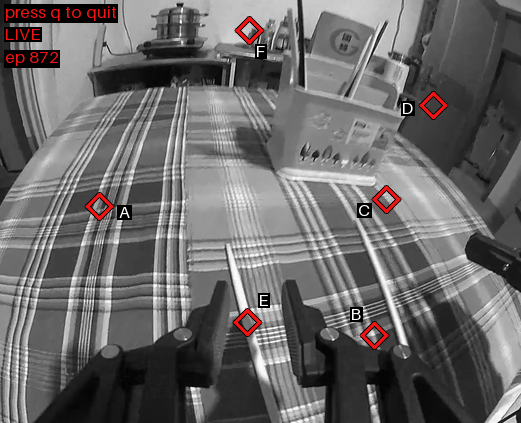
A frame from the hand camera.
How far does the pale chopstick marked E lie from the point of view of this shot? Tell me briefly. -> 0.156 meters, roughly.
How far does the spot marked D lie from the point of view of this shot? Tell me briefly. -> Somewhere near 1.231 meters.
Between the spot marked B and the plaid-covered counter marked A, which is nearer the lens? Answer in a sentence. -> Pretty sure it's the spot marked B.
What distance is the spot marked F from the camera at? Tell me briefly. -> Estimated at 1.225 meters.
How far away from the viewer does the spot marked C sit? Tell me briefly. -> Close to 0.292 meters.
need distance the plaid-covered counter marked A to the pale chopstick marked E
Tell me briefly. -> Straight line: 0.183 meters.
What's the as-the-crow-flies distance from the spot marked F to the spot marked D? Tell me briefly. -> Estimated: 1.298 meters.
